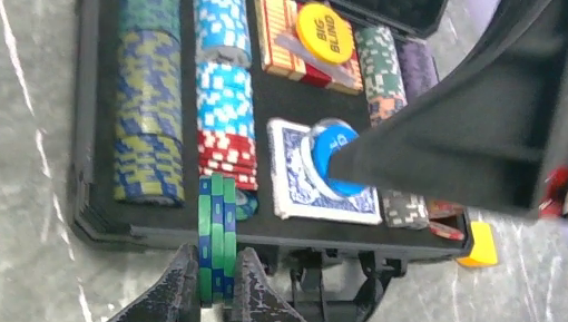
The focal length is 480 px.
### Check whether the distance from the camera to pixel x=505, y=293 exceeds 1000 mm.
nope

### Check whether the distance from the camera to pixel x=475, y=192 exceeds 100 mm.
yep

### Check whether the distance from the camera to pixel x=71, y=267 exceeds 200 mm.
yep

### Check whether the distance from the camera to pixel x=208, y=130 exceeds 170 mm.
yep

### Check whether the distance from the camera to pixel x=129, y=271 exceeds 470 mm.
nope

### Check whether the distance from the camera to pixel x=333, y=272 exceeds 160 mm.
yep

